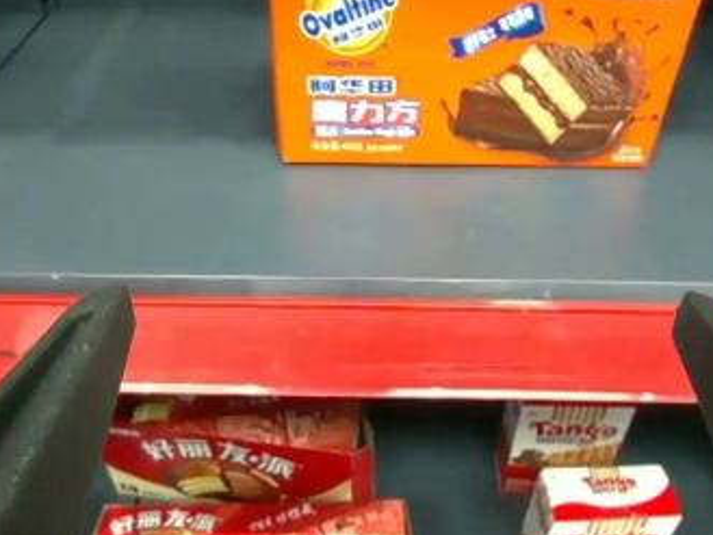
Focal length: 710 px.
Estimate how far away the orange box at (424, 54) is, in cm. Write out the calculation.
Real size ≈ 17.5 cm
Edges: (274, 54), (683, 54)
Size in the image = 683 − 274 = 409 px
Distance from the camera = focal length × real size / size in the image = 710 × 17.5 / 409 = 30.4 cm
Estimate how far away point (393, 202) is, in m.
0.324
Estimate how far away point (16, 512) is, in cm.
8.0
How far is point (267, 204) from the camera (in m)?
0.326
